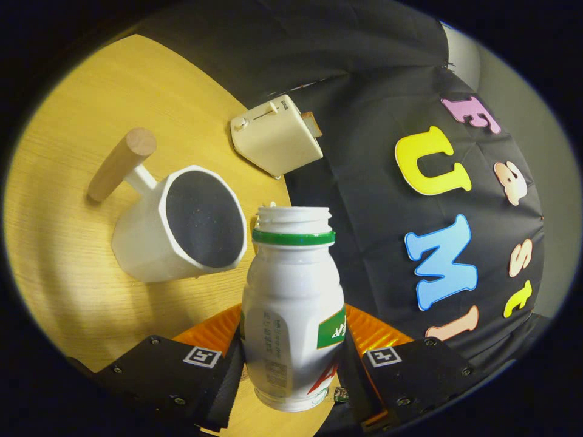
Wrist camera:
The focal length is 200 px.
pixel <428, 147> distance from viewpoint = 606mm
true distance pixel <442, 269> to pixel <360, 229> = 359mm
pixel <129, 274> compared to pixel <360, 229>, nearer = pixel <129, 274>
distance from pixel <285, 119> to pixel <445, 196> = 625mm
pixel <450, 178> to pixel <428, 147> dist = 164mm
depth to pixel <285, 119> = 356mm
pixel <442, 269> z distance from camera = 538mm
